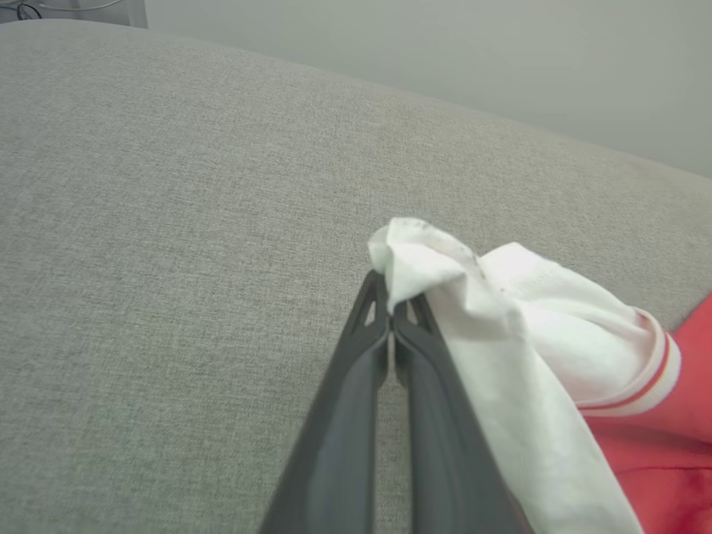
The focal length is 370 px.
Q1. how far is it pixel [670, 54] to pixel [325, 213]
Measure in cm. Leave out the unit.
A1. 67.2

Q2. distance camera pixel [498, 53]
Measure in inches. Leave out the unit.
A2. 21.5

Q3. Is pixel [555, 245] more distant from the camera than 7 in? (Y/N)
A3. Y

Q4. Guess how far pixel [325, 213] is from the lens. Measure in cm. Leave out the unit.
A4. 21.8

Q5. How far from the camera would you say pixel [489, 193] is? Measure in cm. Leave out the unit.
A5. 26.8

